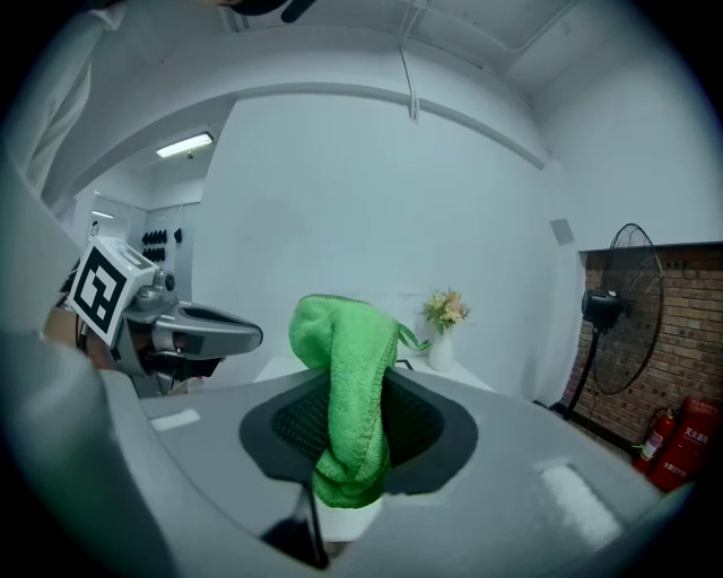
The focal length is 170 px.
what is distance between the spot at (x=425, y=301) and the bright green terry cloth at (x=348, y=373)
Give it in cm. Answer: Approx. 69.8cm.
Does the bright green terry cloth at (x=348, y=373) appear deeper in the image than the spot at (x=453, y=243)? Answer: Nope.
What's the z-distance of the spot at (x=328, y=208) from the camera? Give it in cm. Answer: Approx. 65.2cm.
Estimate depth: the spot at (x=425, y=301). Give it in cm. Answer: Approx. 72.3cm.
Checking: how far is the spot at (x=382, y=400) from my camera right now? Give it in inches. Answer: Approx. 3.6in.
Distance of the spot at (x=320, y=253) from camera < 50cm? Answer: Nope.
